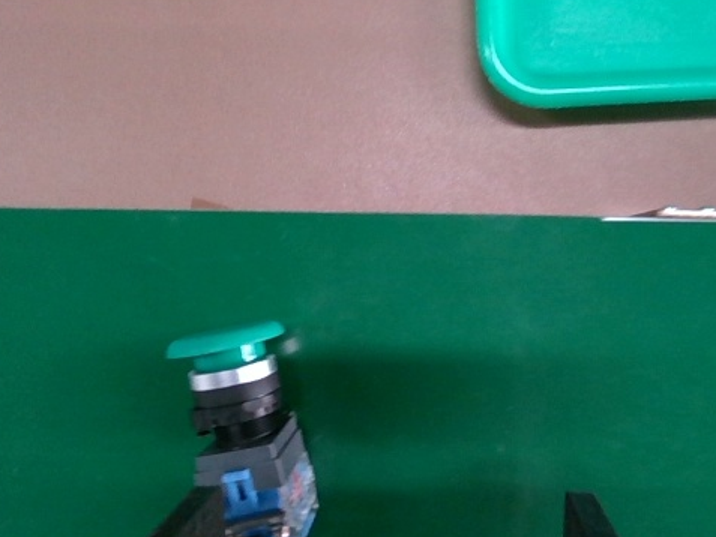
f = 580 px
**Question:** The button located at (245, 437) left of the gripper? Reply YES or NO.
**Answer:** YES

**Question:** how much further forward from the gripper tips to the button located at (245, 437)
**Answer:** 28 millimetres

